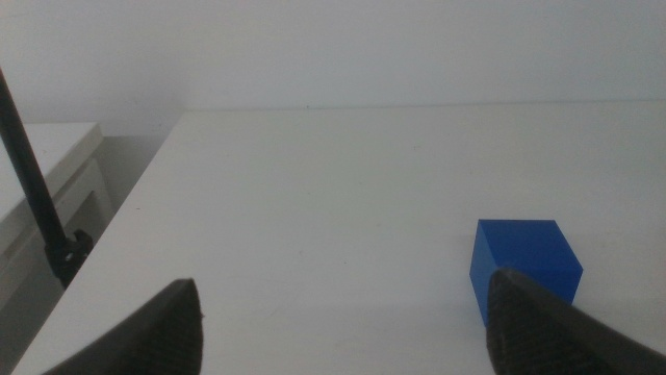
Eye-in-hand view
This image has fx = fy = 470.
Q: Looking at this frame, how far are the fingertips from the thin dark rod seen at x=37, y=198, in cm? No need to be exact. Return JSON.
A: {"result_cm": 41}
